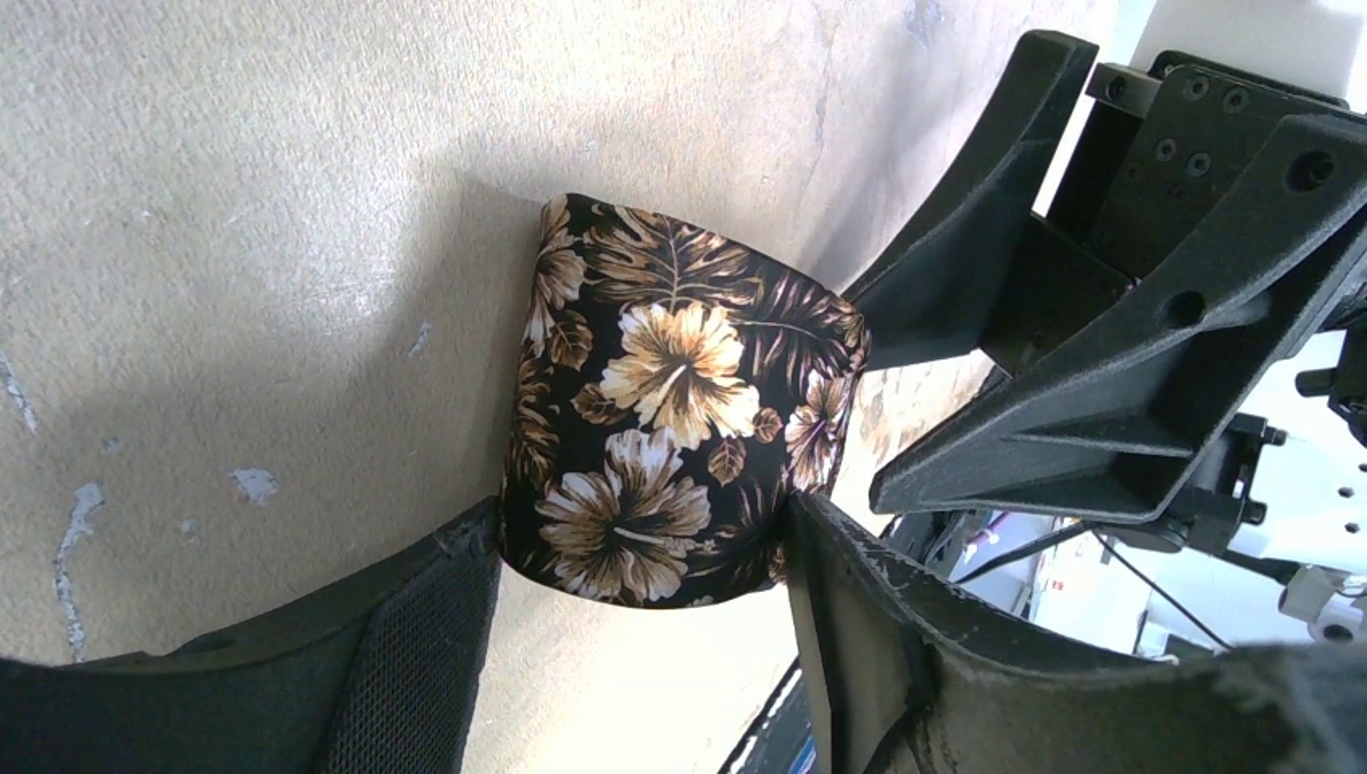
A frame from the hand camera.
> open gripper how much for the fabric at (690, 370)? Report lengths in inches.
Just about 2.6 inches.
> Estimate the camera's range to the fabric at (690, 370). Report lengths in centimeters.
11.7 centimeters or so.
